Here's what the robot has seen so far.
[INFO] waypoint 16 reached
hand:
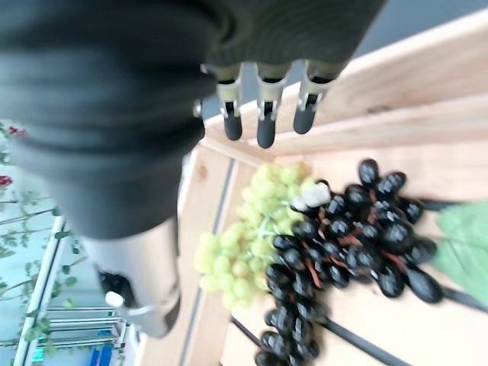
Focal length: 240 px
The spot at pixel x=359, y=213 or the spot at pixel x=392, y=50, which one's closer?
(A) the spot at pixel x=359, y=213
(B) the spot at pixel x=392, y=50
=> B
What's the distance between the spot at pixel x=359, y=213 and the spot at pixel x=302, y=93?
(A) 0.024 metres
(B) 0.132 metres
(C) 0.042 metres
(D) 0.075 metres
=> B
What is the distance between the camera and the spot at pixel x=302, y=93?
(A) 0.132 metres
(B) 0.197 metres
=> A
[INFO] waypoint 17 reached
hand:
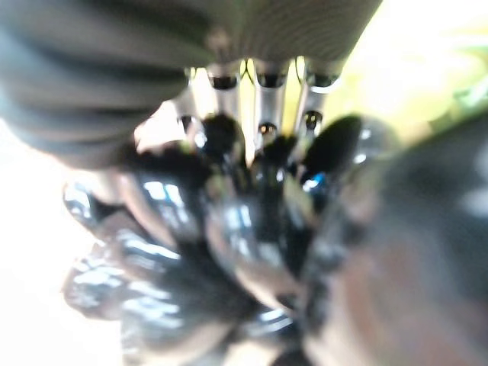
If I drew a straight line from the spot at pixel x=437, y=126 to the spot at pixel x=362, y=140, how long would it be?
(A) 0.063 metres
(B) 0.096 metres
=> A
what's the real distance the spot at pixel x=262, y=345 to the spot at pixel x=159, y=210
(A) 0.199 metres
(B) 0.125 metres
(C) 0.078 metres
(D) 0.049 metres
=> D
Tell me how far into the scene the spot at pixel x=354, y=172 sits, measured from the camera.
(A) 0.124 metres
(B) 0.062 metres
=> B
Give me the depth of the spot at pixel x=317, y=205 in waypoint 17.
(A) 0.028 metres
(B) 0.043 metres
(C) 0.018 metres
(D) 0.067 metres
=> D
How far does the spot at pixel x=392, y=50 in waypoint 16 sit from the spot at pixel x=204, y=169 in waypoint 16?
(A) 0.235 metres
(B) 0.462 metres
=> A
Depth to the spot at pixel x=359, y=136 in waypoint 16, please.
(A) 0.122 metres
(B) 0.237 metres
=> B
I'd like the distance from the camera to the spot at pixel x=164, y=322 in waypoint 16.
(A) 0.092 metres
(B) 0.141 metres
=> A
